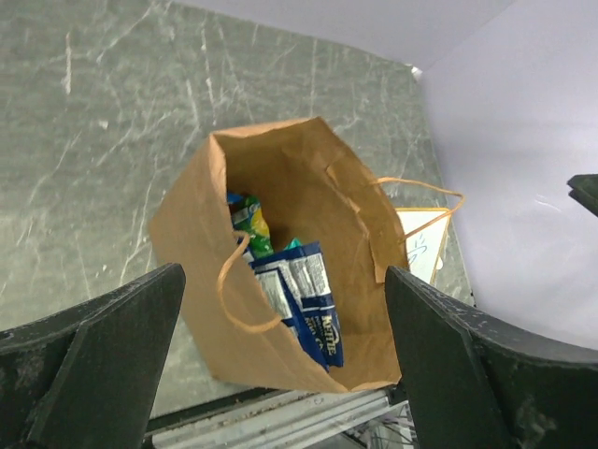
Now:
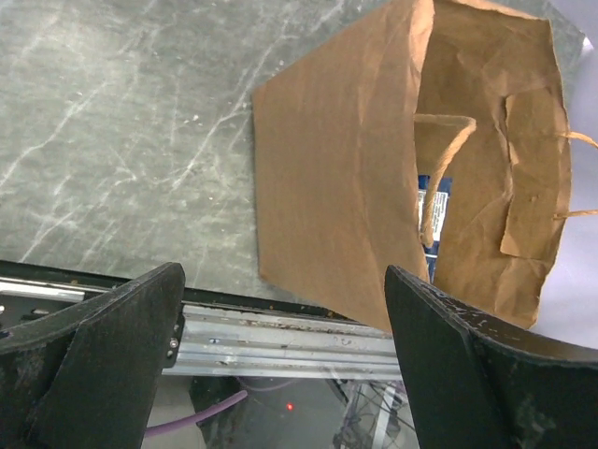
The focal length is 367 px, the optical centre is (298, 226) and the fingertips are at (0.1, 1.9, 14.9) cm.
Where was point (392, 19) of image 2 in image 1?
[201, 165]
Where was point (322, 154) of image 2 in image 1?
[201, 270]
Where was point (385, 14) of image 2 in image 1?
[197, 161]
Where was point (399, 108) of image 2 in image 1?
[224, 230]
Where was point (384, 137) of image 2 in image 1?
[226, 251]
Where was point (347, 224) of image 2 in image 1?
[239, 317]
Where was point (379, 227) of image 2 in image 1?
[256, 315]
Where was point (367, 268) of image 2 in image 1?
[266, 347]
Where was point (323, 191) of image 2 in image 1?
[215, 296]
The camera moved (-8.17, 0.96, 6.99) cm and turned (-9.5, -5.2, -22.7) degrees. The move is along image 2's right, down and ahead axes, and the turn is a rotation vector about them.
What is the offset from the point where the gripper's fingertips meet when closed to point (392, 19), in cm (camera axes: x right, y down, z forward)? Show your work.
Match in image 1: (201, 165)
Lens distortion: small
Without the rotation = (201, 165) rotated by (9.5, 5.2, 22.7) degrees = (275, 75)
Disparity in x = 275 - 392 = -117 px
Pixels from centre = 275 - 298 = -23 px
Depth = (focal length * move right - pixels from centre * move ahead) / disparity = (367 * (-8.17) - (-23) * 6.99) / (-117) = (-2998.39 - (-160.77)) / (-117) = -2837.62 / (-117) = 24.3 cm
Right of the camera ≈ 6.3 cm
Down from the camera ≈ -13.9 cm
Offset = (right, down, depth) - fingertips = (6.3, -13.9, 24.3) - (0.1, 1.9, 14.9) = (6.2, -15.8, 9.4) cm
Between the fingers? no
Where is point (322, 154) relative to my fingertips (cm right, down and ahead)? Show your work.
Match in image 1: (201, 270)
Lens distortion: small
Without the rotation = (201, 270) rotated by (9.5, 5.2, 22.7) degrees = (238, 177)
Disparity in x = 238 - 322 = -84 px
Pixels from centre = 238 - 298 = -60 px
Depth = (focal length * move right - pixels from centre * move ahead) / disparity = (367 * (-8.17) - (-60) * 6.99) / (-84) = (-2998.39 - (-419.4)) / (-84) = -2578.99 / (-84) = 30.7 cm
Right of the camera = (x - centre x) * depth / focal length = (322 - 298) * 30.7 / 367 = 2.0 cm
Down from the camera = (y - centre y) * depth / focal length = (154 - 226) * 30.7 / 367 = -6.0 cm
Offset = (right, down, depth) - fingertips = (2.0, -6.0, 30.7) - (0.1, 1.9, 14.9) = (1.9, -7.9, 15.8) cm
Between the fingers? no
